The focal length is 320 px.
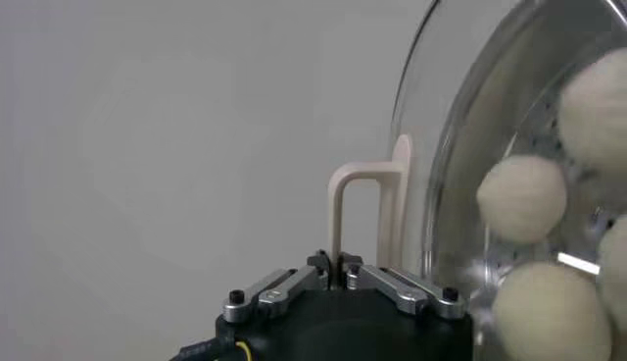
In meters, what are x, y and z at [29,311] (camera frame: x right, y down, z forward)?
(-0.500, 0.222, 0.557)

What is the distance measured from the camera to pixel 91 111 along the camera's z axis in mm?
504

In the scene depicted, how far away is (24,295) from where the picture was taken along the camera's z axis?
0.553 metres

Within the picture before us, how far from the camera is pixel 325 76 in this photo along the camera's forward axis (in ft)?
1.587

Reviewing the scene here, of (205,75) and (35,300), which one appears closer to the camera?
(205,75)

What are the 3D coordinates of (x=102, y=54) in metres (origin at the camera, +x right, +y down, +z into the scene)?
(-0.330, -0.198, 0.490)

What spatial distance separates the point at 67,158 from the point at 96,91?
0.395 ft

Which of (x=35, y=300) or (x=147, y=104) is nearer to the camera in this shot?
(x=147, y=104)

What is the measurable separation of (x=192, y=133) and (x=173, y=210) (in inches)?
5.02

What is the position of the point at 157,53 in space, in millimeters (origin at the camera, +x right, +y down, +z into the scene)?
(-243, -198, 487)

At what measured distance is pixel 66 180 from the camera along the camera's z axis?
52.2 centimetres

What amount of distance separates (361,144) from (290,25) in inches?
8.05

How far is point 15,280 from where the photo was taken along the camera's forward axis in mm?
548

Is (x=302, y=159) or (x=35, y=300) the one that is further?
(x=35, y=300)

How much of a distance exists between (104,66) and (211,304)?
16.50 inches

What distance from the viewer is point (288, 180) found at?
0.511 metres

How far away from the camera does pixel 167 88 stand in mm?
494

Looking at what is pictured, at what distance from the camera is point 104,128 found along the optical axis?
50.7 centimetres

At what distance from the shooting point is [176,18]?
1.567 feet

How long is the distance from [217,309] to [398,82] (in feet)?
1.561

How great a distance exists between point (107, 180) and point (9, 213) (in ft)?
0.593
